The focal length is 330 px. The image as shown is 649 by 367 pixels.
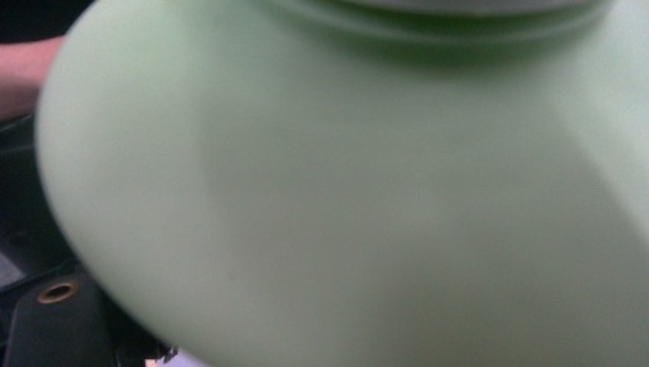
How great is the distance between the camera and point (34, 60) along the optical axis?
0.233 metres

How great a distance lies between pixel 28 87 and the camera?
236 mm
